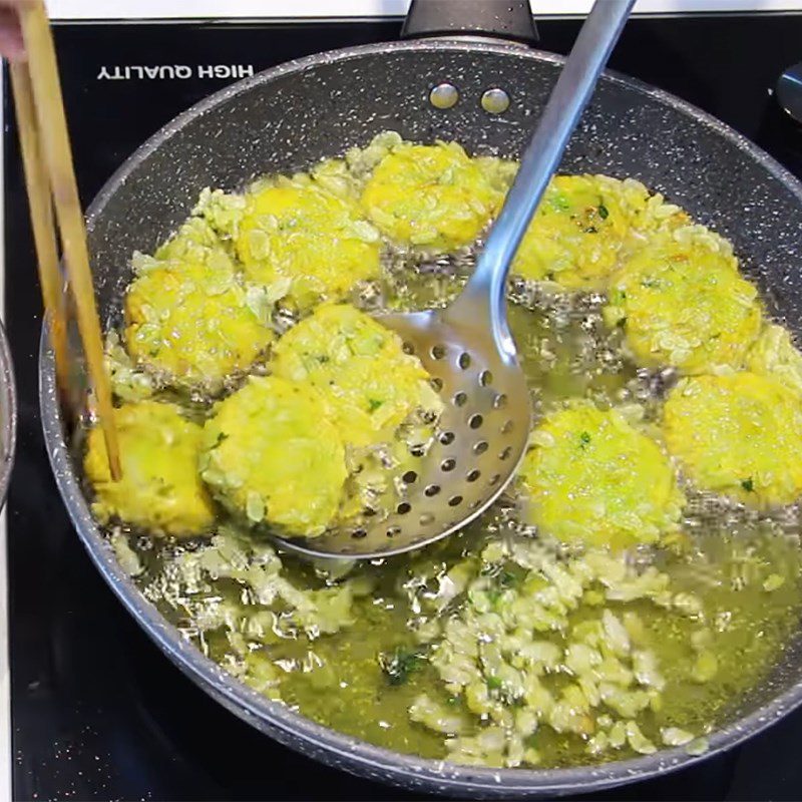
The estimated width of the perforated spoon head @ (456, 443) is 11 cm.
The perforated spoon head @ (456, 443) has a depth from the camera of 75 cm.
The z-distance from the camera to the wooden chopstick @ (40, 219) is 60 cm.
